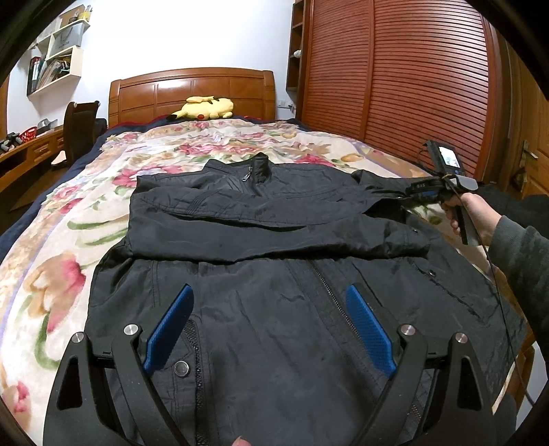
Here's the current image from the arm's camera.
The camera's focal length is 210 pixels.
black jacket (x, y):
261,247
